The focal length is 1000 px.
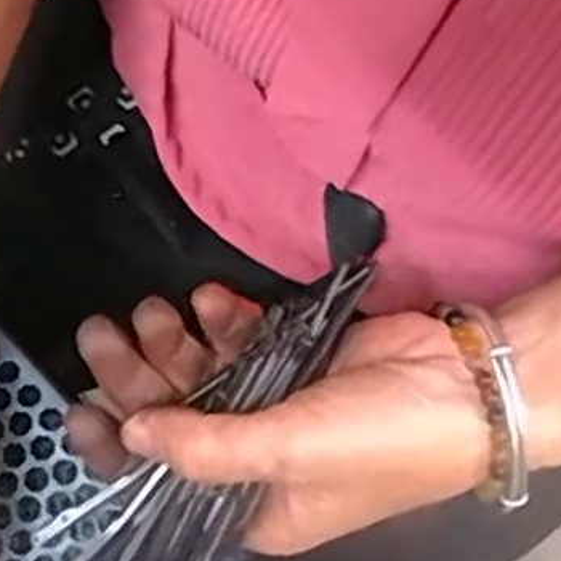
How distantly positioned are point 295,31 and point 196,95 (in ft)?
0.526

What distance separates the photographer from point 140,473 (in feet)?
1.051

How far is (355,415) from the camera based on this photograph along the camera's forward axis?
28.8 cm

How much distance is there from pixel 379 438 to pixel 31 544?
13.0 centimetres

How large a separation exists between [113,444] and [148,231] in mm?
194

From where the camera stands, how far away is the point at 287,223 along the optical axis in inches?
17.83

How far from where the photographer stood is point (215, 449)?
0.953 feet

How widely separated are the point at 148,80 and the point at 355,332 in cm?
19.6

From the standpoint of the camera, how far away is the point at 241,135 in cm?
44.0

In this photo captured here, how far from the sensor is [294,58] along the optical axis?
301 millimetres

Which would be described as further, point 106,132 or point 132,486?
point 106,132

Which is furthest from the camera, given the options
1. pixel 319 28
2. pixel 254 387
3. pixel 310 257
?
pixel 310 257

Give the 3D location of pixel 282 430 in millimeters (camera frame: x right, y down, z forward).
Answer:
(1, 43, 286)

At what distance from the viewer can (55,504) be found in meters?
0.339

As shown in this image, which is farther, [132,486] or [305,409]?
[132,486]

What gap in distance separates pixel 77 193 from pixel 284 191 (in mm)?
114

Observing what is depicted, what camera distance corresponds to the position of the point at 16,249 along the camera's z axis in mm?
485

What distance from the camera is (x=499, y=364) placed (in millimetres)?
294

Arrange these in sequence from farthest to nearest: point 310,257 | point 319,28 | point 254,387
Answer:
1. point 310,257
2. point 254,387
3. point 319,28

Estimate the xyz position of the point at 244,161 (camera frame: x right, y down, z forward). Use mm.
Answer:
(-16, -54, 449)

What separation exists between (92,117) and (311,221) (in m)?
0.130

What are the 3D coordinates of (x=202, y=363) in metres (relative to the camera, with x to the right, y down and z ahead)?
(-0.025, 0.027, 0.325)
